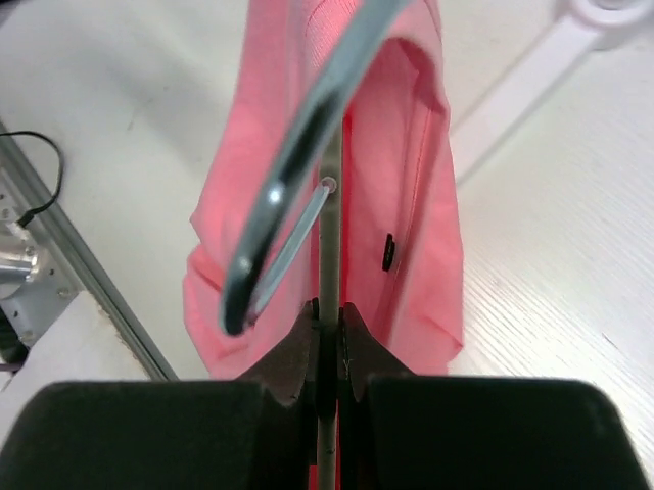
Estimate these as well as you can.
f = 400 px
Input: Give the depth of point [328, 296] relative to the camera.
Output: Close to 12.0 cm.
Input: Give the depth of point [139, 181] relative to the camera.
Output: Close to 40.2 cm.
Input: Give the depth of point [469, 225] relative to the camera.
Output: Close to 30.3 cm.
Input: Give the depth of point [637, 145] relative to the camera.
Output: Close to 27.7 cm.
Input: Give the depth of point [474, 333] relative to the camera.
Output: Close to 29.2 cm.
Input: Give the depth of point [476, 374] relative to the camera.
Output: Close to 28.7 cm.
